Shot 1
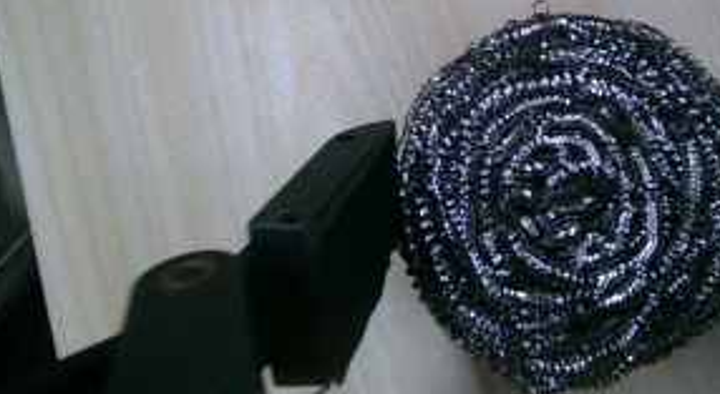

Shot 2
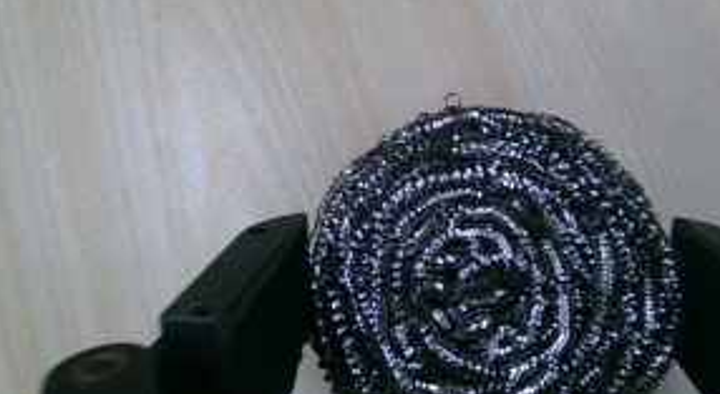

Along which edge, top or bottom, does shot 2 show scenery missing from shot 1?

top

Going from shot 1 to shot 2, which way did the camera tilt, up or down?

up

